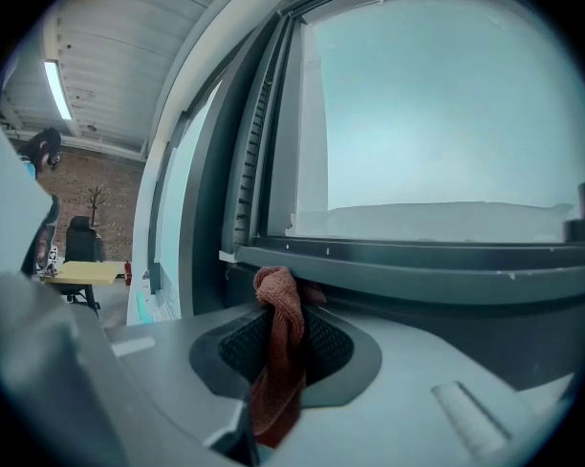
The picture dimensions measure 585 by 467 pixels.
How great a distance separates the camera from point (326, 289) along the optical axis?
0.10m

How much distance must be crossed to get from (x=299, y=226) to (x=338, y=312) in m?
0.13

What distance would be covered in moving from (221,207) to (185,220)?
0.06 m

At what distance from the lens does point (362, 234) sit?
5.82 inches

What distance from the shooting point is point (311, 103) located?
0.20 metres

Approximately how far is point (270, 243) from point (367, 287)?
9.7cm

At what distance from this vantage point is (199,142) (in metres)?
0.17

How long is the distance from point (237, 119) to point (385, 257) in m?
0.23

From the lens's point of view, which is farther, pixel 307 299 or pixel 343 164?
pixel 343 164

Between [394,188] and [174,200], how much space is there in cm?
120.2

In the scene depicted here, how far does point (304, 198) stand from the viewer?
0.20 m

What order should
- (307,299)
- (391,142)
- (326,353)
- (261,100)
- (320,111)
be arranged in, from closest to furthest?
(326,353) → (307,299) → (391,142) → (261,100) → (320,111)

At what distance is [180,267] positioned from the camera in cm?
17.2

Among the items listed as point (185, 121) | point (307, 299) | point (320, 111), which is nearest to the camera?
point (307, 299)

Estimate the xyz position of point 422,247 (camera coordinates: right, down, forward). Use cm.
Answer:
(7.8, 0.9, 7.0)

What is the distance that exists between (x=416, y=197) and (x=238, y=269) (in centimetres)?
20.2

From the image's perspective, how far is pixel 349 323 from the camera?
6.5 centimetres

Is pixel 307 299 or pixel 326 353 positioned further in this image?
pixel 307 299

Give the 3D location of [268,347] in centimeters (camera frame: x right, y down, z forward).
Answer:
(-1.7, 8.2, 8.7)

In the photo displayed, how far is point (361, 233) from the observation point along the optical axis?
0.15 metres

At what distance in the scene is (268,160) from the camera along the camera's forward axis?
16.3 cm

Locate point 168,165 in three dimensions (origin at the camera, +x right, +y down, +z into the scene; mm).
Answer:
(-1390, -758, 1225)
